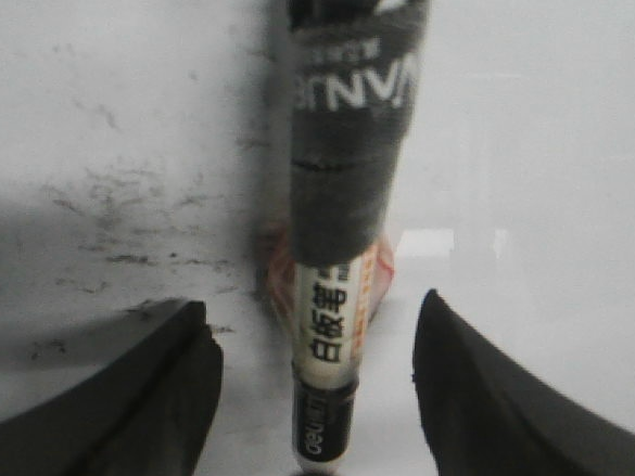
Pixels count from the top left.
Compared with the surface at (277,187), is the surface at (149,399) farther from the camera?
No.
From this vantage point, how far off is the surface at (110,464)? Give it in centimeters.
7.1 centimetres.
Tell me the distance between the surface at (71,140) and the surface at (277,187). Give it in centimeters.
Looks like 4.2 centimetres.
